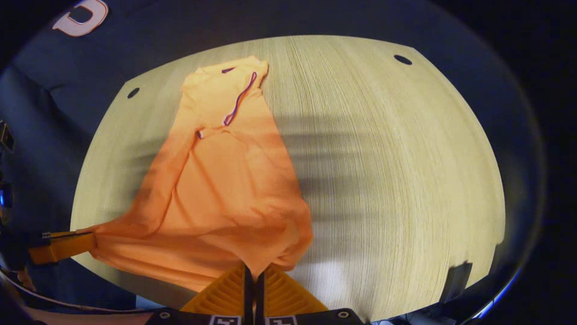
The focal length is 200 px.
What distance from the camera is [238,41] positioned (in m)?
0.50

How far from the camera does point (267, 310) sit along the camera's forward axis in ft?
0.23

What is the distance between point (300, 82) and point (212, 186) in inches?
11.09

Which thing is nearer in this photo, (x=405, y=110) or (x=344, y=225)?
(x=344, y=225)

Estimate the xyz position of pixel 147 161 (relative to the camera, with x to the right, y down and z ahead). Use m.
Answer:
(-0.270, -0.010, 0.306)

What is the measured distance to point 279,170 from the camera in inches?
10.42

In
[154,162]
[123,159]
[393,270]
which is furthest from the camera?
[123,159]

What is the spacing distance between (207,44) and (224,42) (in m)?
0.06

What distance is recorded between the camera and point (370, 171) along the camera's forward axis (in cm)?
25.9

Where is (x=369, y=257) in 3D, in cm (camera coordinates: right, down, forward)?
(11.0, 12.9, 20.5)

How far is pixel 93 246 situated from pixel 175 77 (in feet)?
1.75

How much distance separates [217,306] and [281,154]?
0.23 metres

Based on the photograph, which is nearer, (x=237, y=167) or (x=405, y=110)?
(x=237, y=167)

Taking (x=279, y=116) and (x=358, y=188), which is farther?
(x=279, y=116)

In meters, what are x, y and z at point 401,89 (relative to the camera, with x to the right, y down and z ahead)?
(0.251, -0.185, 0.341)

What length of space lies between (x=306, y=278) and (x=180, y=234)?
18.4cm

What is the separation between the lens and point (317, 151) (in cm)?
28.3

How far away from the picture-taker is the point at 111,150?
0.35 metres

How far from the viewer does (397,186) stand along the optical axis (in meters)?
0.25

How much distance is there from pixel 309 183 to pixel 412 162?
173mm

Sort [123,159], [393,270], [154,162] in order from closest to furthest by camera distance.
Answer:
[393,270] → [154,162] → [123,159]

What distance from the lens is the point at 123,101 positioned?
45.7 cm

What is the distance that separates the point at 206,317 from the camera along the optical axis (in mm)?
52
